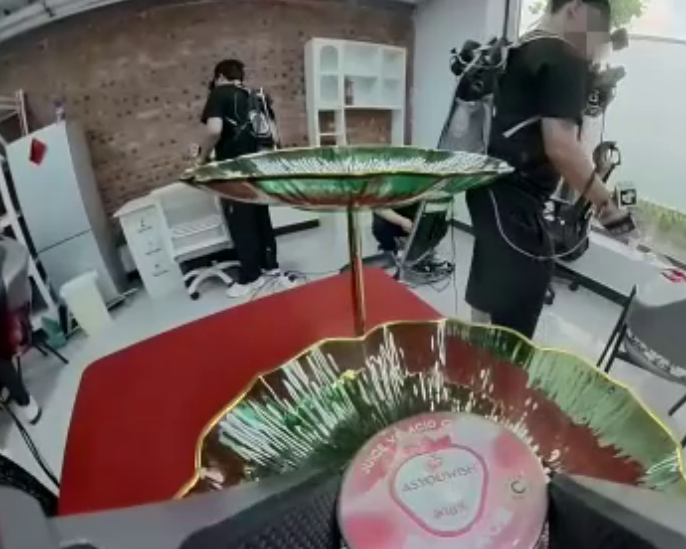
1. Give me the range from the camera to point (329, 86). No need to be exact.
2.9 m
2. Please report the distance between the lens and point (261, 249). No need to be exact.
2.5 m
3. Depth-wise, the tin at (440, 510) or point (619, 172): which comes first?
The tin at (440, 510)
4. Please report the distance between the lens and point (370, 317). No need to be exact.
0.5 m
